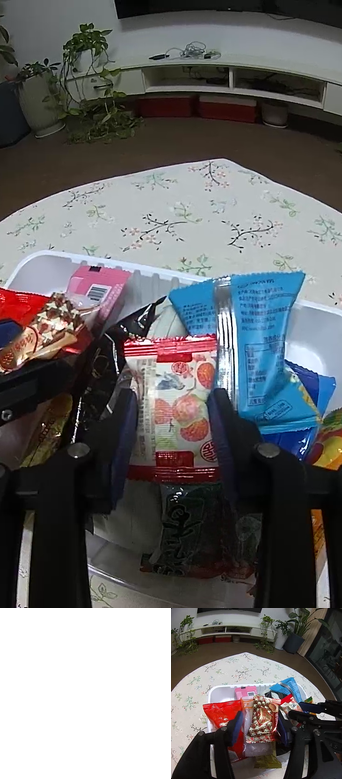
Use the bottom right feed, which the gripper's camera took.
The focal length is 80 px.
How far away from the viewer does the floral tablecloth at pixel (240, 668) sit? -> 26.7 cm, roughly.
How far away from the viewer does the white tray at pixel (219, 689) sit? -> 16.9 cm, roughly.
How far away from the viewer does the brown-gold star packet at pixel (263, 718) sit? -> 10.9 cm, roughly.
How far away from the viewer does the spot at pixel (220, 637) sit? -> 122.7 cm, roughly.
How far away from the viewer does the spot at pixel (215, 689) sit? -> 16.4 cm, roughly.
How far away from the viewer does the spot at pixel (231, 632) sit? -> 119.3 cm, roughly.
